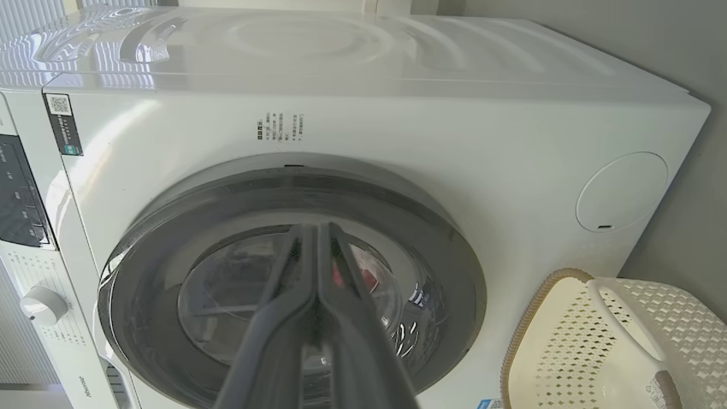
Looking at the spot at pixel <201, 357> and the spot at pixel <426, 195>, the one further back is the spot at pixel <201, 357>.
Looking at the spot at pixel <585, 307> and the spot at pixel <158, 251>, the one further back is the spot at pixel <585, 307>.
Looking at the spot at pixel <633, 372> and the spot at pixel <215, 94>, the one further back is the spot at pixel <633, 372>.
